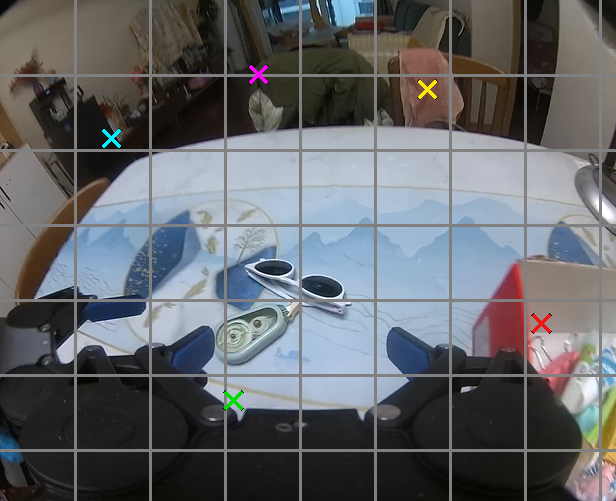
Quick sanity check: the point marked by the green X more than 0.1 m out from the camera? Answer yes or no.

Yes

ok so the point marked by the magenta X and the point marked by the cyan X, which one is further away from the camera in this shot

The point marked by the cyan X is the more distant one.

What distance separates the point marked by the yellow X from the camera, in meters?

0.803 m.

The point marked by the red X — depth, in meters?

Roughly 0.205 m from the viewpoint.

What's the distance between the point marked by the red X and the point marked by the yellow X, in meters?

About 0.921 m, straight-line.

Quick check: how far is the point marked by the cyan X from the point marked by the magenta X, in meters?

That's roughly 1.812 m.

